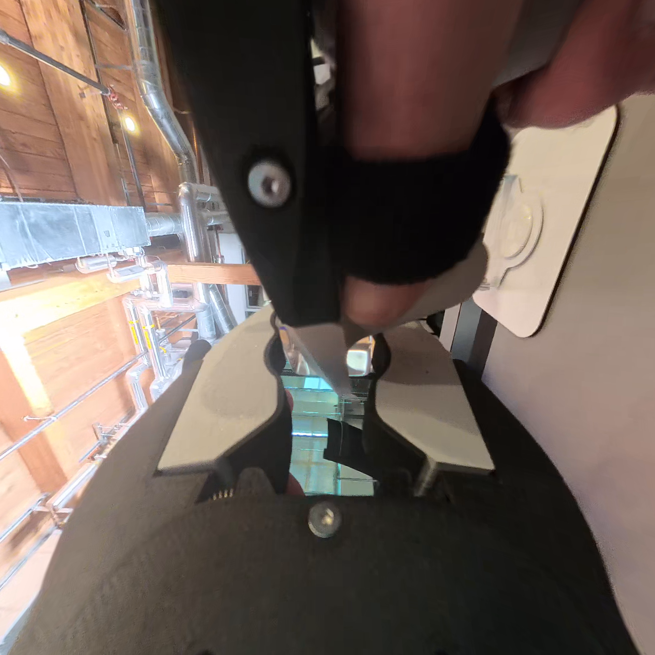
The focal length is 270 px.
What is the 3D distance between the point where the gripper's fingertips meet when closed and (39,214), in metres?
2.165

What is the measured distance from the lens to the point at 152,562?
0.044m

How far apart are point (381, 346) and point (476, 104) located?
2.77 inches

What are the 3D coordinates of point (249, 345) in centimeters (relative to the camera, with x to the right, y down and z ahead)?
(-2.8, 0.6, 9.7)

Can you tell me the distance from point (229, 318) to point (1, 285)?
2307 mm

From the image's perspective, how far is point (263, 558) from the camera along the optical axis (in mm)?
44

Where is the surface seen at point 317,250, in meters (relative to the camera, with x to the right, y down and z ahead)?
(-0.002, -0.015, 0.052)

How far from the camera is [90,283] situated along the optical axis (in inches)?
84.70

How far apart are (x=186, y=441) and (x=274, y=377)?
0.027 metres

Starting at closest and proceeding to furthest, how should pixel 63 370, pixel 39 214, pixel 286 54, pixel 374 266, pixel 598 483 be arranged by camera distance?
pixel 286 54
pixel 374 266
pixel 598 483
pixel 39 214
pixel 63 370

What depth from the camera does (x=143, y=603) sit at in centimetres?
4.0

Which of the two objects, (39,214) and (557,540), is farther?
(39,214)

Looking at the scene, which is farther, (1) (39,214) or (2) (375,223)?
(1) (39,214)

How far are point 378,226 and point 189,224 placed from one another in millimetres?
3295

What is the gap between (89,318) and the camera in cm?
279.2

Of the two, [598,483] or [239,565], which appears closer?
[239,565]

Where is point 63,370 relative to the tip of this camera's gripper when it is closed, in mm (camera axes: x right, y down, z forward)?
(-2441, 410, 2402)

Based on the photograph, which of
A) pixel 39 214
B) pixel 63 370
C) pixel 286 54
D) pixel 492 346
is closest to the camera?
pixel 286 54

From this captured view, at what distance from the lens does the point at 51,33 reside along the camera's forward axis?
6.970 feet

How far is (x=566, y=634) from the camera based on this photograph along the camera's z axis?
0.038m

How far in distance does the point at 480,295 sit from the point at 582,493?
0.265m

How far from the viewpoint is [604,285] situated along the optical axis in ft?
0.754

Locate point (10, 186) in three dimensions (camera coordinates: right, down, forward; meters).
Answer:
(-2.384, -1.058, 2.066)

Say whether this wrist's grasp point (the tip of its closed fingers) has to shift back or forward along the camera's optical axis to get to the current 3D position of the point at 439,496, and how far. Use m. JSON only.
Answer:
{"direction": "back", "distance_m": 0.083}

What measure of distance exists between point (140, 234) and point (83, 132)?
1.086m

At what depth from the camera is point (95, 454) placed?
8.301 ft

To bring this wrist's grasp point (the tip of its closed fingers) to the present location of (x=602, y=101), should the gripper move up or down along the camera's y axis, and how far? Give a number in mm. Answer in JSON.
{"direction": "up", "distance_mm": 33}
